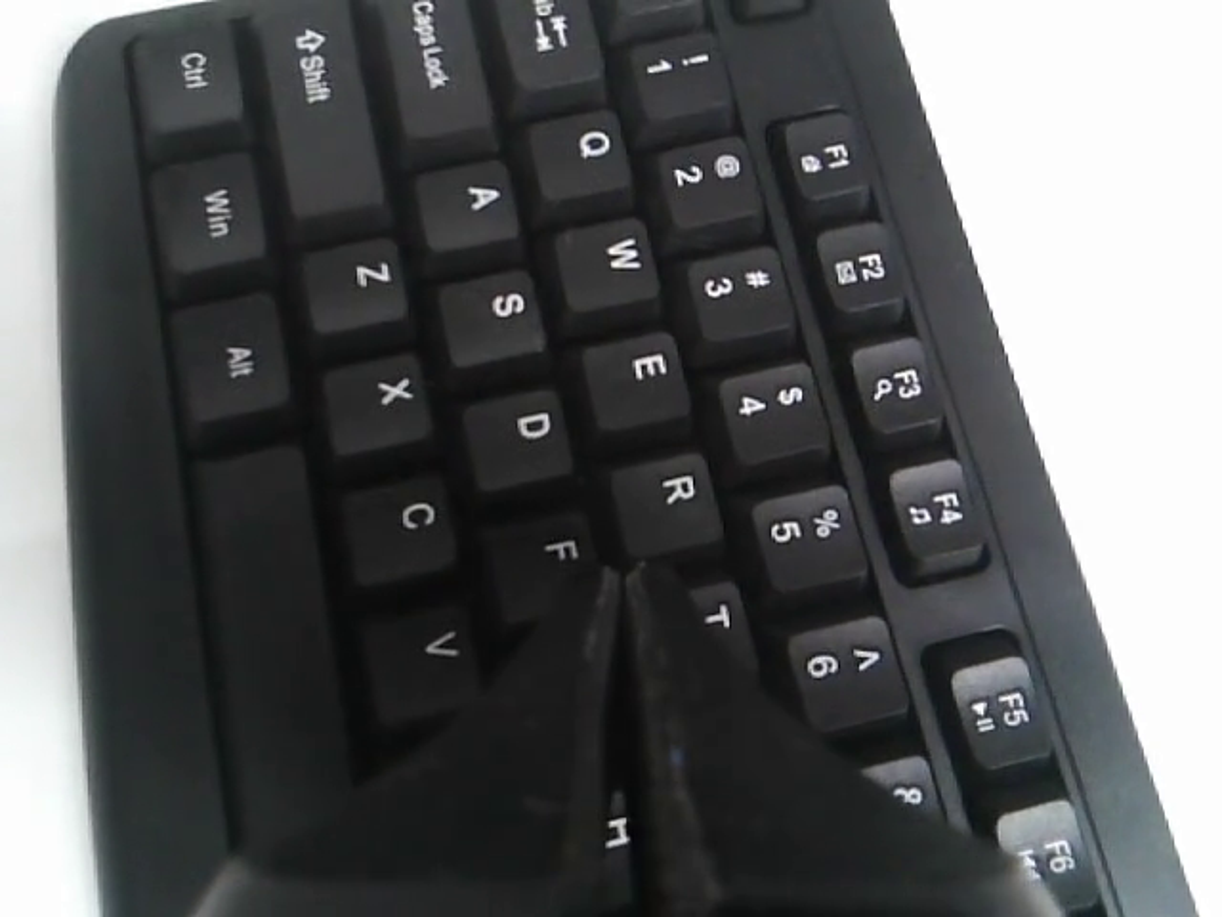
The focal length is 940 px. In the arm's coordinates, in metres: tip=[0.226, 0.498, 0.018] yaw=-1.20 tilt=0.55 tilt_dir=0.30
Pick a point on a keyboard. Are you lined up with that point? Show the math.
Keyboard: at (249, 554)
Going straight down, the gripper lands at: (617, 678)
Offset right in the image ≈ -0.053 m
Offset up in the image ≈ 0.016 m
Image right, in the arm's axes = (cos(yaw), sin(yaw)) = (cos(-1.20), sin(-1.20)) = (0.362, -0.932)
Image up, in the arm's axes = (-sin(yaw), cos(yaw)) = (0.932, 0.362)
Move = offset right × image right + offset up × image up = -0.053 × (0.362, -0.932) + 0.016 × (0.932, 0.362) = (-0.004, 0.055) m
Goal = tip + move = (0.226, 0.498) + (-0.004, 0.055) = (0.222, 0.553) m
Distance to move = √((-0.004)² + 0.055²) = 0.055 m
Lined up (within 0.02 m)? 0.055 ≥ 0.02, so no
